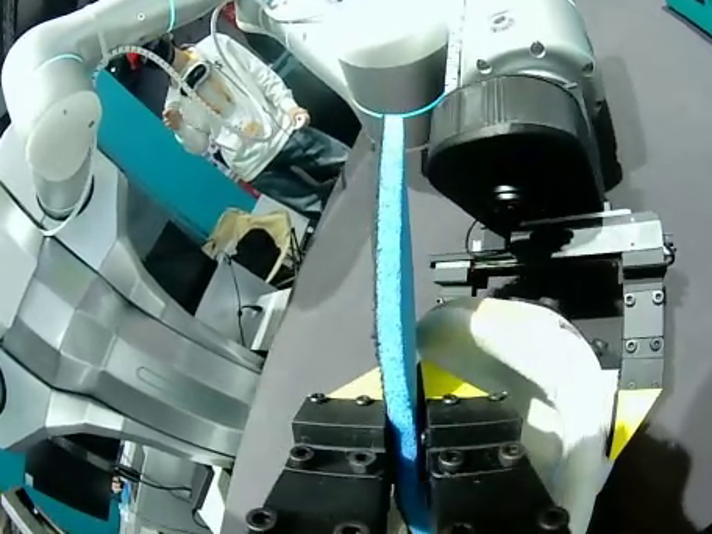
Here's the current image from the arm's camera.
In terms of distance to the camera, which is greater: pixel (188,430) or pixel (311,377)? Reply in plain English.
Pixel (188,430) is the farther one.
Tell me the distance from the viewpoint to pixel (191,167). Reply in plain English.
Maybe 220.3 cm.
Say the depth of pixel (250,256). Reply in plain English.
Pixel (250,256) sits about 207.3 cm away.
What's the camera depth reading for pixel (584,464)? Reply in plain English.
Maybe 8.3 cm.
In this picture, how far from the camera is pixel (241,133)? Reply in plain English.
Its depth is about 122.3 cm.
